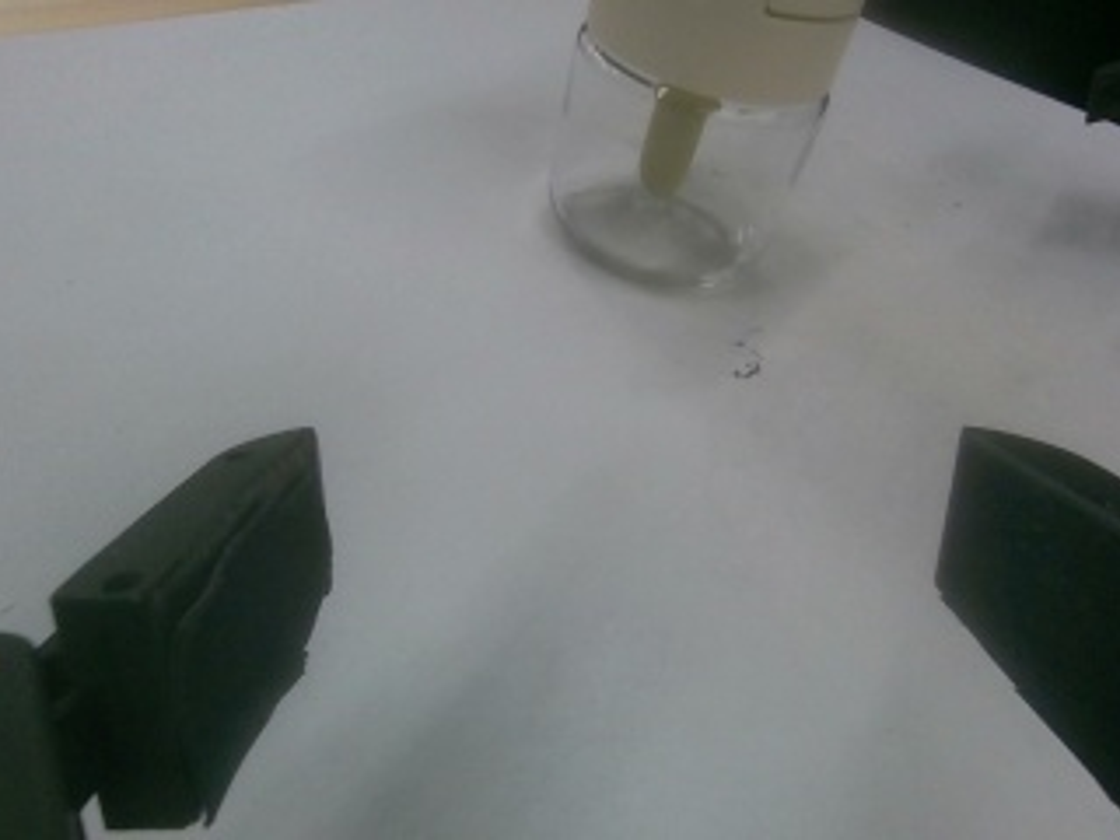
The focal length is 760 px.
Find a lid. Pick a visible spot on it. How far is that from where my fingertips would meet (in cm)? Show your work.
Where the fingertips would meet: at (624, 470), depth: about 11.4 cm
Lid: at (743, 50), depth: about 20.8 cm
Ahead = object depth - fingertip depth = 20.8 - 11.4 = 9.4 cm
Right of the fingertips: about 4.1 cm
Down from the fingertips: about -10.9 cm
Distance = sqrt(ahead^2 + right^2 + down^2) = sqrt(9.4^2 + 4.1^2 + (-10.9)^2) = 15.0 cm
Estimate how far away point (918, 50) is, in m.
0.541
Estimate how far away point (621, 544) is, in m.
0.191
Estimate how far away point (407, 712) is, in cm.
15.3
